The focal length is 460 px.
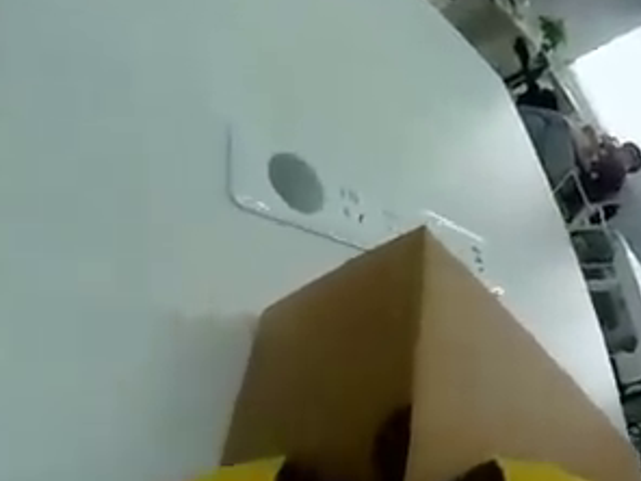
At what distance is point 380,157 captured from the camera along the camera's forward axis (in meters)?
0.364

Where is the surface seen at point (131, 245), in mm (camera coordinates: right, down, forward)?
(-79, 1, 179)

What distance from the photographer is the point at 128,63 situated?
215 mm

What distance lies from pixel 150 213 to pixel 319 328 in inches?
3.72

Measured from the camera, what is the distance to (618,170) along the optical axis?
2.759m

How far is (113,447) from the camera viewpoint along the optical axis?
137mm

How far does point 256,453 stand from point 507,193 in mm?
543

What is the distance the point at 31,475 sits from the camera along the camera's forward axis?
11.3 cm

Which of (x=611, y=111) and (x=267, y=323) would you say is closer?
(x=267, y=323)

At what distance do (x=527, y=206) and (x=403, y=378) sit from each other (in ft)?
1.979

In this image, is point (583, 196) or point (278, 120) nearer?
point (278, 120)

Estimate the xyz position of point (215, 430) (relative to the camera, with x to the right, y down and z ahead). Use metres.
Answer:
(-0.043, 0.074, 0.169)

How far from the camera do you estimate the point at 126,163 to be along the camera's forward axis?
19.3 centimetres

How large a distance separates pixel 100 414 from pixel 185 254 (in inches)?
3.16

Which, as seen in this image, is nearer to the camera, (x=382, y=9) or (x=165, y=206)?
(x=165, y=206)

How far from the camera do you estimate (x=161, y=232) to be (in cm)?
19.2

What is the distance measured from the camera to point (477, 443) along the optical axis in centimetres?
11.6

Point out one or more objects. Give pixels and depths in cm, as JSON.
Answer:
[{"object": "brown shoe box", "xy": [410, 388], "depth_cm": 10.8}]
